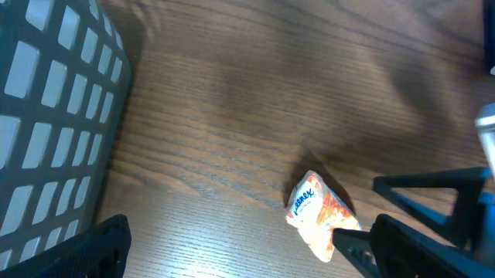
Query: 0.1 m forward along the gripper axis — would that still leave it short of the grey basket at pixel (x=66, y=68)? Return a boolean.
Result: false
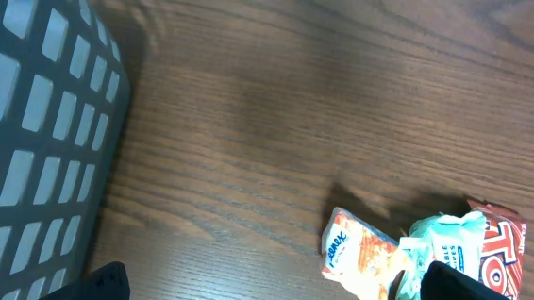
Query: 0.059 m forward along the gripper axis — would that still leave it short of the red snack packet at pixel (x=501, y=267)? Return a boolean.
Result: true
